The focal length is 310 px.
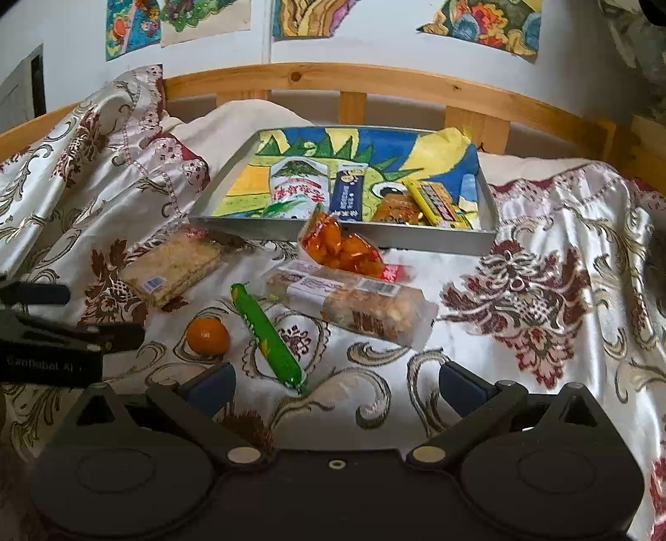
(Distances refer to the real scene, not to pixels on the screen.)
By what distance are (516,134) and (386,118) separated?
241mm

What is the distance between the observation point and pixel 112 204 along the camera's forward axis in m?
0.323

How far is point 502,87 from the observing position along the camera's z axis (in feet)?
1.523

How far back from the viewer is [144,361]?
0.202 m

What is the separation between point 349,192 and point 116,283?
292 mm

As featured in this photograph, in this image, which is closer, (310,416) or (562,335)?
(310,416)

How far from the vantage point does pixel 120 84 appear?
407 millimetres

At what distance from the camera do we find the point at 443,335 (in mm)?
205

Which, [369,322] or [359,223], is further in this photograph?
[359,223]

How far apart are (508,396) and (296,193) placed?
339mm

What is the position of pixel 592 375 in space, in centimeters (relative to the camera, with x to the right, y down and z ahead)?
(17.3, 6.7, 14.8)

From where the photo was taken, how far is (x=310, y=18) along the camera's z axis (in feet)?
1.567

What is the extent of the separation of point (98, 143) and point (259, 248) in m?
0.392

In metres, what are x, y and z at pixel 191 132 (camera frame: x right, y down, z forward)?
(-0.244, -0.241, 0.468)

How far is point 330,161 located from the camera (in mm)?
465

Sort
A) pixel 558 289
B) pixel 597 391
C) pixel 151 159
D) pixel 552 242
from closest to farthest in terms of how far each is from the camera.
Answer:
pixel 597 391 → pixel 558 289 → pixel 552 242 → pixel 151 159

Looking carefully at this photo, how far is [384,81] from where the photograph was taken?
469 millimetres

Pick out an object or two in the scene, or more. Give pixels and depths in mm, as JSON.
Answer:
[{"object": "wooden bed rail", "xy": [375, 80], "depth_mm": 473}, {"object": "patterned bedspread", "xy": [545, 292], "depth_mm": 237}, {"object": "metal tray", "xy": [418, 240], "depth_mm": 310}, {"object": "brown packet", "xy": [394, 208], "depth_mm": 352}, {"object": "dark blue packet", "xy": [349, 195], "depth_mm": 377}, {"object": "white-and-green packet", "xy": [297, 190], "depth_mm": 377}]
